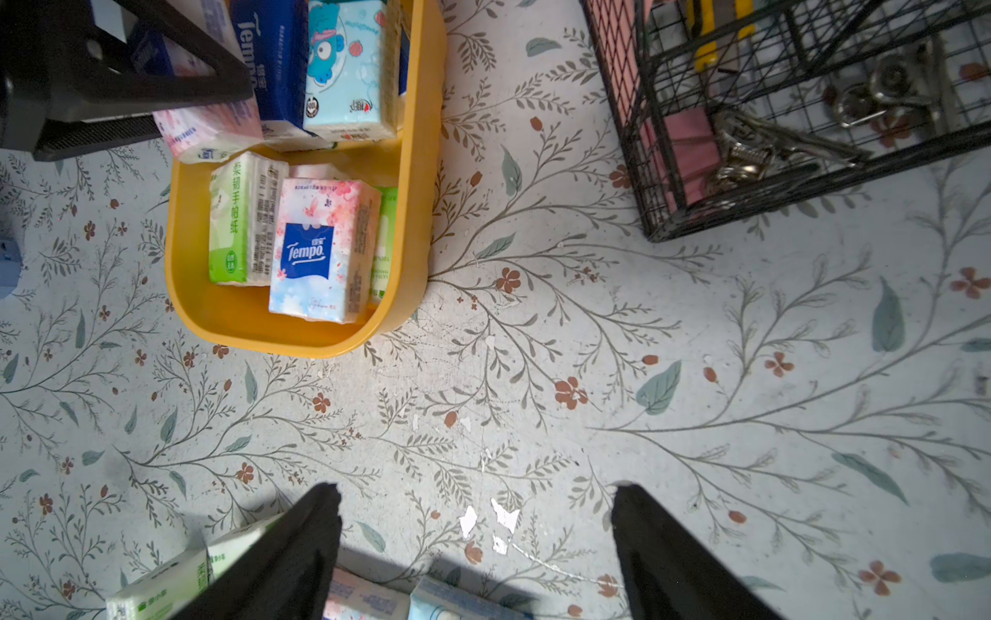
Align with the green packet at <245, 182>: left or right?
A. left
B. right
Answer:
A
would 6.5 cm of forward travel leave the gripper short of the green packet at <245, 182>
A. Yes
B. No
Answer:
A
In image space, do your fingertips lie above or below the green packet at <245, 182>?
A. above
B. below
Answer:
B
